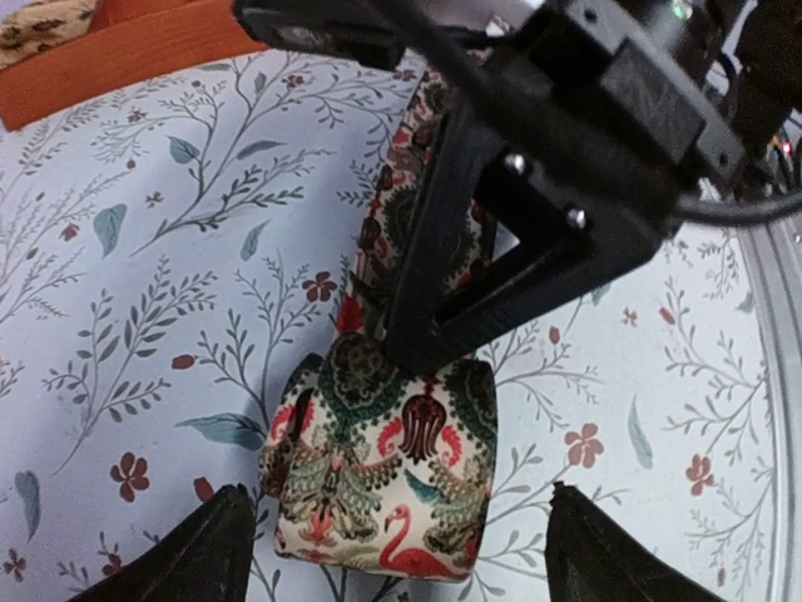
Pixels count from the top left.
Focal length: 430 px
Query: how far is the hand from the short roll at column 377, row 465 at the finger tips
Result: The gap is 13 mm.
